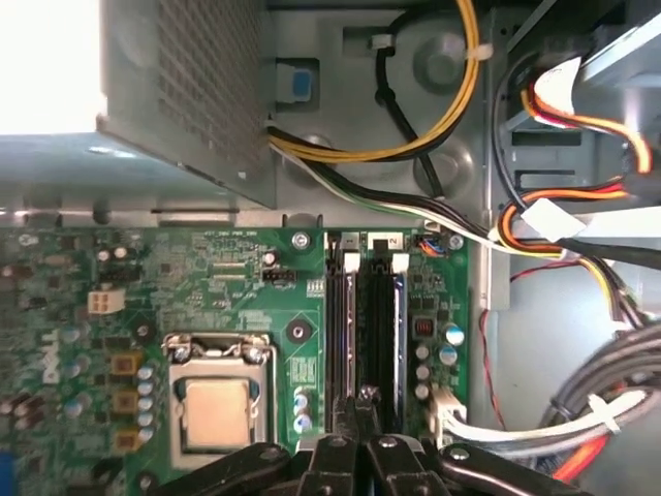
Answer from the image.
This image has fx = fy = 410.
To grasp the processor, what opening width is needed? Answer in cm. Digits only.
3.2

